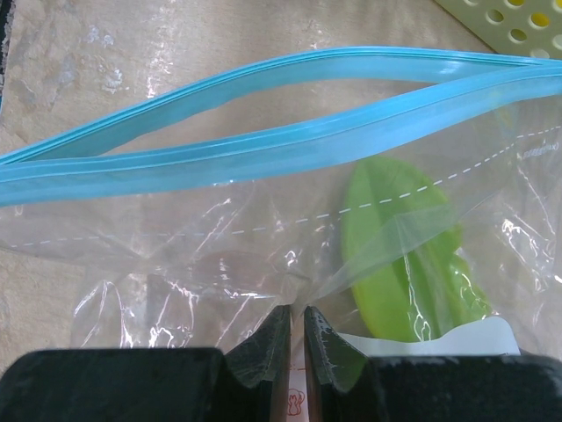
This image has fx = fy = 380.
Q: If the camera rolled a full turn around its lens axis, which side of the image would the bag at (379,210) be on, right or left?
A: right
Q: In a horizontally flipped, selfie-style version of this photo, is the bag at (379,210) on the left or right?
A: left
